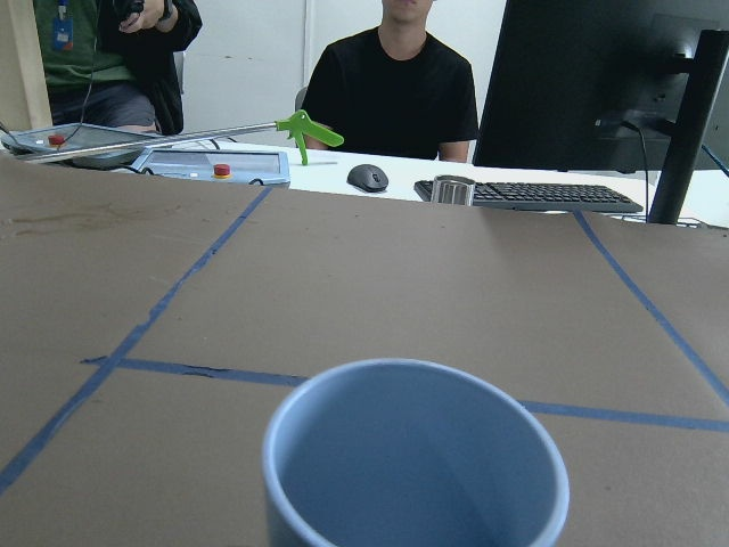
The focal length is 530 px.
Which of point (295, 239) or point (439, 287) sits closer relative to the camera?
point (439, 287)

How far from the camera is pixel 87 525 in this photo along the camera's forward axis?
225 millimetres

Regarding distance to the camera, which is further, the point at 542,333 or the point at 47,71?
the point at 47,71

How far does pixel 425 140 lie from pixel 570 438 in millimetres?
1303

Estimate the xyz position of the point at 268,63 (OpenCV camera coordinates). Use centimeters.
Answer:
(-45.2, -96.4, 243.6)

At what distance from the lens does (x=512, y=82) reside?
688mm

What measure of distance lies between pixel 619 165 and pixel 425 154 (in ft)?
2.594

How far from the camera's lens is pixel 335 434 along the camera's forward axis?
16.9cm

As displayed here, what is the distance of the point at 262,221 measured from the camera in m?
0.580

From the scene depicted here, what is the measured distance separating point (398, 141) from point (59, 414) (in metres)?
1.330

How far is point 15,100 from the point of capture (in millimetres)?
1263

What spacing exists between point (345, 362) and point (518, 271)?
0.233 metres

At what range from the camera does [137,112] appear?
1.540 m

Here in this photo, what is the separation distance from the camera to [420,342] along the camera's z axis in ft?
1.242

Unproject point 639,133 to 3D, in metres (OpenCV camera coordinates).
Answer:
(0.391, -0.197, 0.752)

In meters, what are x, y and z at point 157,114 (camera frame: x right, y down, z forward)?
(-0.654, -0.494, 1.654)

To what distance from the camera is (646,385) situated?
13.83 inches

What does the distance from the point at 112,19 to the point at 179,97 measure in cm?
29.3

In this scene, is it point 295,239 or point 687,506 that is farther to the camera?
point 295,239

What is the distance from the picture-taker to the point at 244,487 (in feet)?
0.820

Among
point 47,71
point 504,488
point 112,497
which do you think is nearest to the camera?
point 504,488

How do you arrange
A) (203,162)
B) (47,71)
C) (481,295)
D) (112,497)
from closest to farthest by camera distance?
(112,497) → (481,295) → (203,162) → (47,71)

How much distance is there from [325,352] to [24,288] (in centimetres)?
24.3
